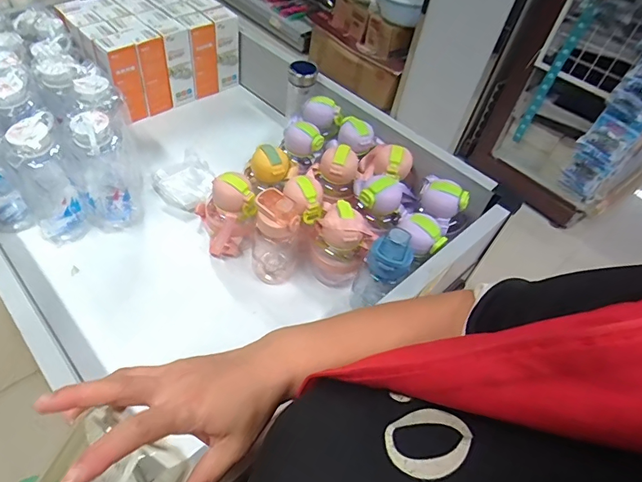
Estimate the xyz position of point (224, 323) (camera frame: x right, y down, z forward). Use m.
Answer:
(-0.178, 0.152, 0.807)

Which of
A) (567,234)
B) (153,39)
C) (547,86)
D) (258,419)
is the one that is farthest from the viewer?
(567,234)

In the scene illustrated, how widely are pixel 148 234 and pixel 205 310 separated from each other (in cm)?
22.1

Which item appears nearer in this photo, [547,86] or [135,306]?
[135,306]

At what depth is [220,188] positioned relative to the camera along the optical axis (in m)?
0.813

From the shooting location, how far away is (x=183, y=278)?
0.854 m

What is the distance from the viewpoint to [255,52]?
4.018ft

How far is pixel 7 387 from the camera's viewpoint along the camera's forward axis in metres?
1.291

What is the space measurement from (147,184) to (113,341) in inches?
15.00

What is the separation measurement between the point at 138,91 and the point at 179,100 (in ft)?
0.429

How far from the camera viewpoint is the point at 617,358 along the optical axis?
0.616 ft

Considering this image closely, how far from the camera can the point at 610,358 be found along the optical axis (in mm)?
189

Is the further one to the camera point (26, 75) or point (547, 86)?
point (547, 86)

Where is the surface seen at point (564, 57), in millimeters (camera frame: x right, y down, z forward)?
(1060, -810, 2087)

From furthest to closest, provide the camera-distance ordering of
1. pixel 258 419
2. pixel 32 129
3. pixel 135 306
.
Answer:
pixel 135 306 → pixel 32 129 → pixel 258 419

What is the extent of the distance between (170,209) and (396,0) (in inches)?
85.83

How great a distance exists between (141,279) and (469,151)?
2274mm

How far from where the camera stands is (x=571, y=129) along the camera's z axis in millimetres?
2239

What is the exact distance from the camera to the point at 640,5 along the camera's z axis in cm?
187.7

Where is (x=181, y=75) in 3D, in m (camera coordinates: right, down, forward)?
(-0.373, -0.440, 1.152)

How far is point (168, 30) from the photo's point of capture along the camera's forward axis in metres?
1.072

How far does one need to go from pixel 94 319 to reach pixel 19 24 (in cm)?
80.2

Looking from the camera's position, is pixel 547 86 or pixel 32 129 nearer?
pixel 32 129
